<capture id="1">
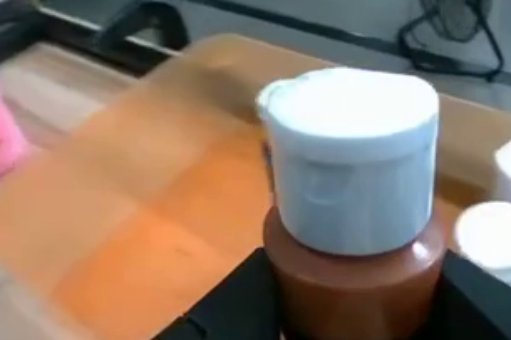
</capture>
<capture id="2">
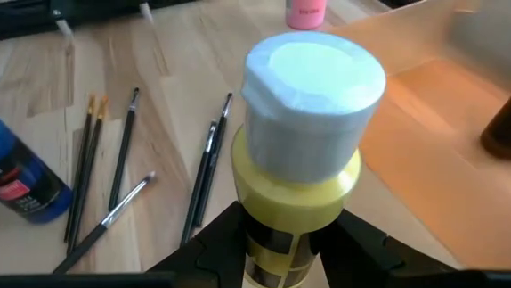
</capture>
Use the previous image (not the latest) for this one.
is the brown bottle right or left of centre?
Right
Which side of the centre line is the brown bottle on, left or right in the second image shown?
Right
